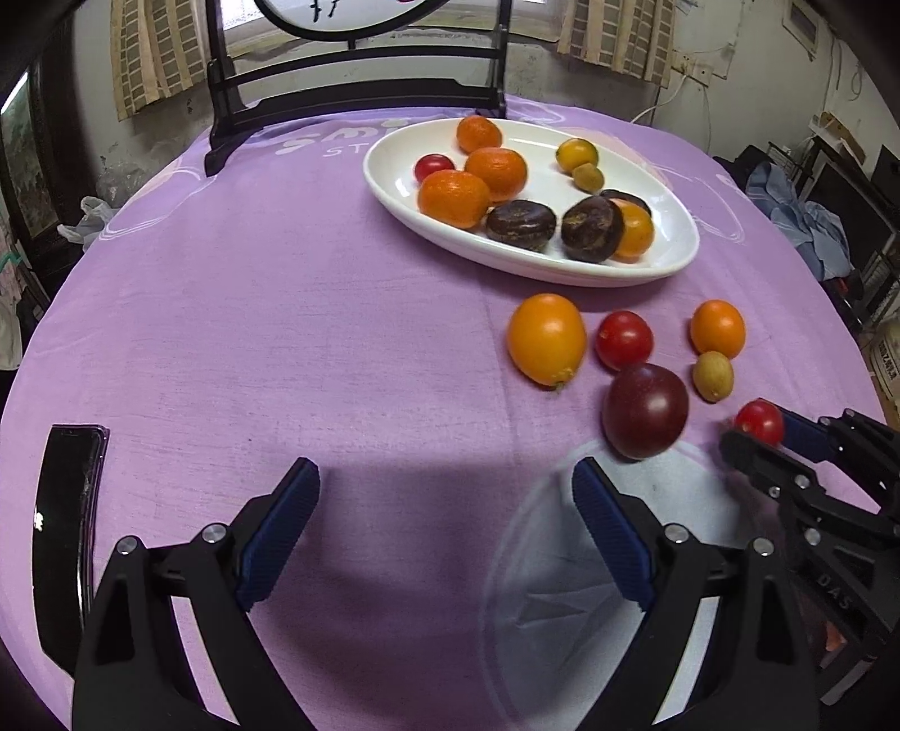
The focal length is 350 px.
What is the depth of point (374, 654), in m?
0.089
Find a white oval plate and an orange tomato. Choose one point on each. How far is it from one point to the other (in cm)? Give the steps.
White oval plate: pixel (388, 163), depth ~ 22.9 cm
Orange tomato: pixel (545, 333), depth ~ 13.5 cm
Offset across the image ~ 16.6 cm
Depth offset = 22.9 - 13.5 = 9.4 cm
Distance = sqrt(offset across the image**2 + depth offset**2) = sqrt(16.6**2 + 9.4**2) = 19.1 cm
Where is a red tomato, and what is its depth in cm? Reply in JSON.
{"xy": [623, 343], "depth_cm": 14.3}
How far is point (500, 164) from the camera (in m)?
0.198
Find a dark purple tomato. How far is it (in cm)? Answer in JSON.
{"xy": [645, 407], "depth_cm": 11.5}
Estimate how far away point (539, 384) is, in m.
0.152
